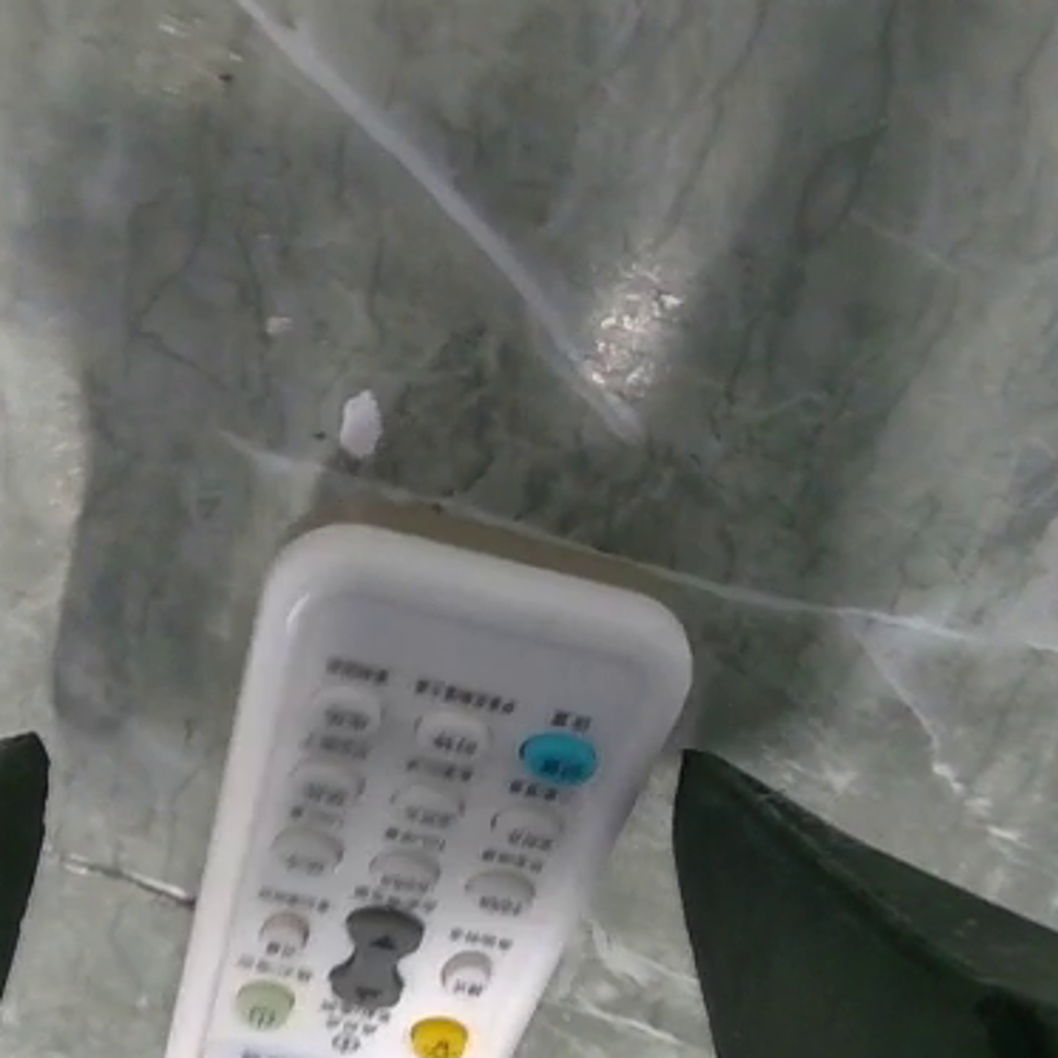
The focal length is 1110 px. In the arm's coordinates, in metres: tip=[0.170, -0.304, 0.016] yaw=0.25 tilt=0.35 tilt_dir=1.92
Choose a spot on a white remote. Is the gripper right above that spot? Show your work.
White remote: pixel (458, 713)
Where the gripper would land: (363, 751)
Offset right in the picture: about 0.013 m
Offset up in the picture: about 0.019 m
Picture right, in the arm's axes = (cos(yaw), sin(yaw)) = (cos(0.25), sin(0.25)) = (0.969, 0.247)
Picture up, in the arm's axes = (-sin(yaw), cos(yaw)) = (-0.247, 0.969)
Move = offset right * picture right + offset up * picture up = 0.013 * (0.969, 0.247) + 0.019 * (-0.247, 0.969) = (0.008, 0.022) m
Goal = tip + move = (0.170, -0.304) + (0.008, 0.022) = (0.178, -0.282) m
Distance to move = sqrt(0.008^2 + 0.022^2) = 0.023 m
Lined up (within 0.02 m)? 0.023 >= 0.02, so no
